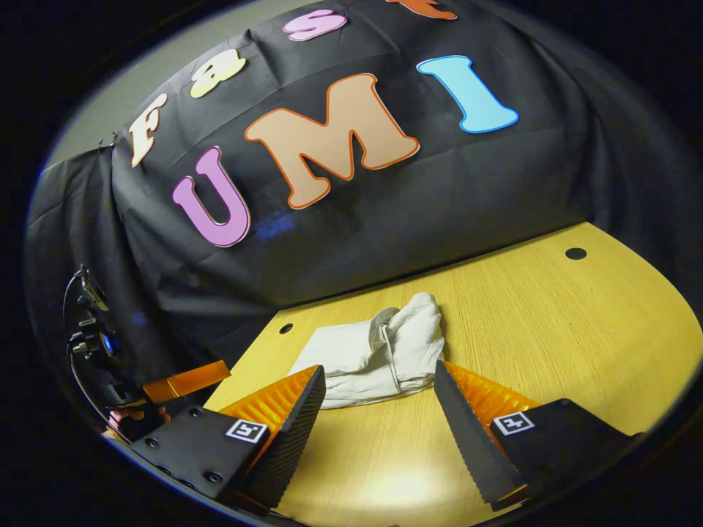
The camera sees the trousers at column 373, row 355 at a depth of 36 cm.
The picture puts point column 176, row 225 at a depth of 69 cm.
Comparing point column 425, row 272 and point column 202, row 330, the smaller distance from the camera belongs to point column 425, row 272.
